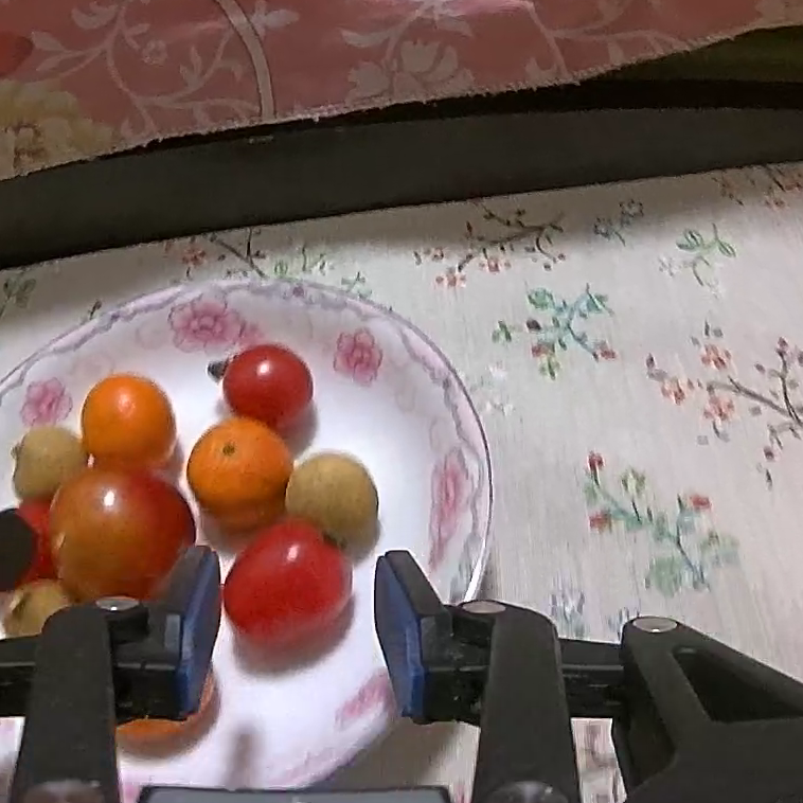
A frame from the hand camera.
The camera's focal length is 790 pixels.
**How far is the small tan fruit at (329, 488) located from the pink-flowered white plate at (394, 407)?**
3.7cm

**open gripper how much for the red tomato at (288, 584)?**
3.3cm

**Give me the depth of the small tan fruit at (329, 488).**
20.5cm

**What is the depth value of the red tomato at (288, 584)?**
18.8cm

